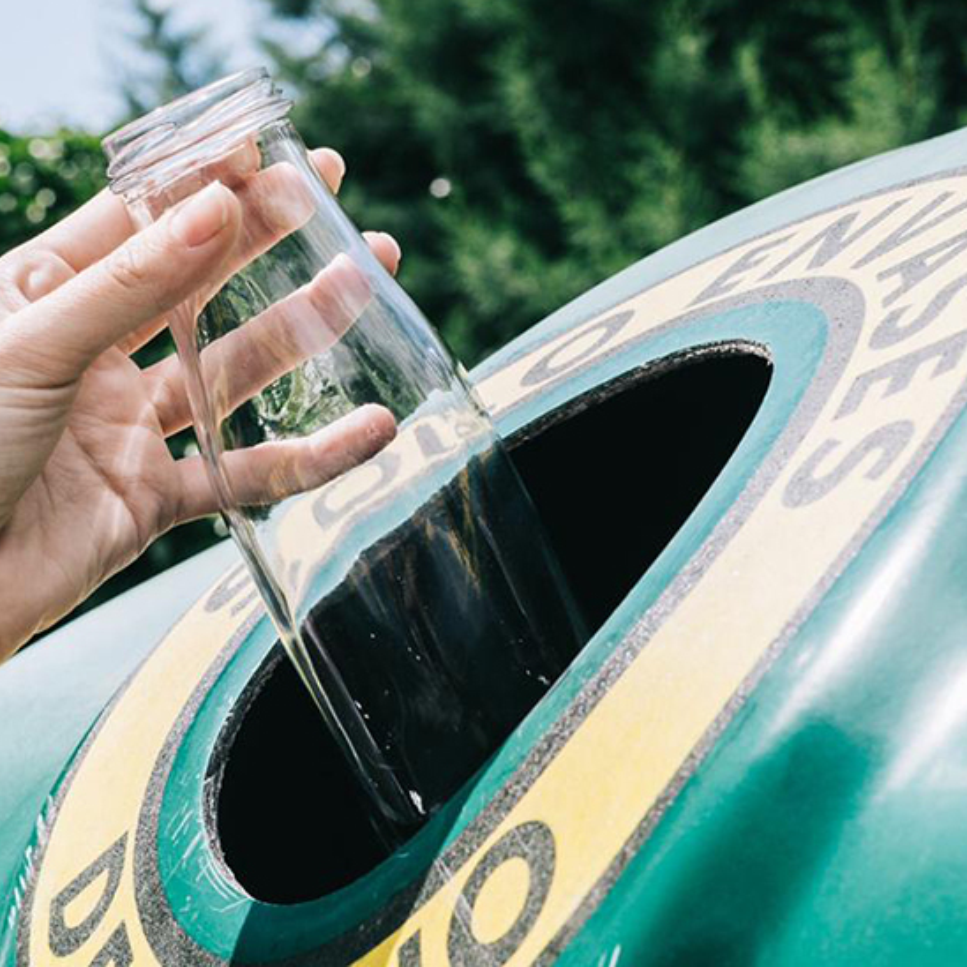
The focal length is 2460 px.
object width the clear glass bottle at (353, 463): 7.4 centimetres
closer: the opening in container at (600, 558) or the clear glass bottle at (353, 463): The clear glass bottle
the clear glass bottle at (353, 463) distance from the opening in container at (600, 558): 15.4 centimetres
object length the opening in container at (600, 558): 22.6 centimetres
